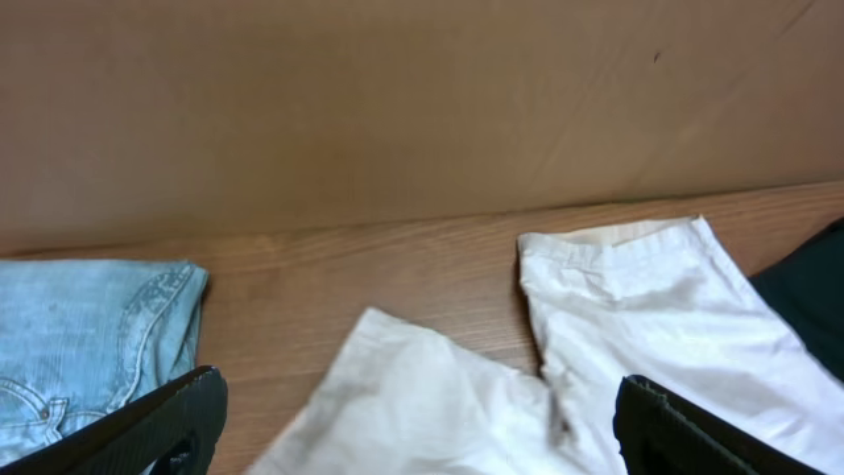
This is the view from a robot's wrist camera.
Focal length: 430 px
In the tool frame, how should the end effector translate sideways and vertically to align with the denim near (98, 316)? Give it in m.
0.305 meters left, 0.167 meters down
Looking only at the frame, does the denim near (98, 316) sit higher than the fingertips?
yes
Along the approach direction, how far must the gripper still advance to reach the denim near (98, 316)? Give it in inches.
roughly 9.9 inches
